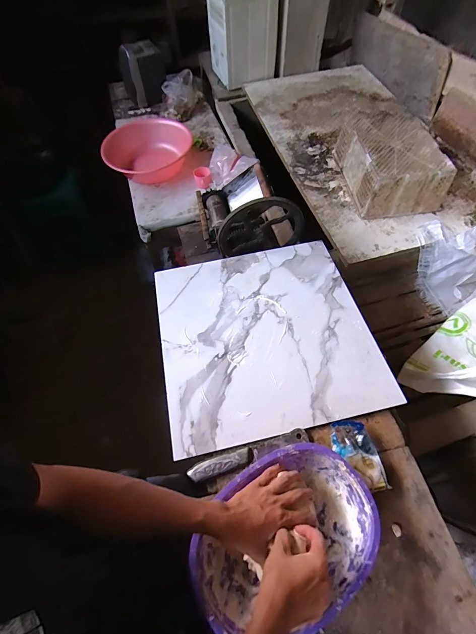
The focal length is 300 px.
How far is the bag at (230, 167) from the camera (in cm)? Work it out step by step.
Endpoints: (212, 188), (254, 158)
True span ≈ 25.2 cm
Apparent span = √((254 - 212)² + (188 - 158)²) = 52 px
Depth = focal length × true span / apparent span = 300 × 25.2 / 52 = 145.4 cm
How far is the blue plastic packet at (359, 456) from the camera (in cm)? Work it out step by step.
Endpoints: (339, 421), (377, 491)
True span ≈ 15.3 cm
Apparent span = √((377 - 339)² + (491 - 421)²) = 80 px
Depth = focal length × true span / apparent span = 300 × 15.3 / 80 = 57.4 cm
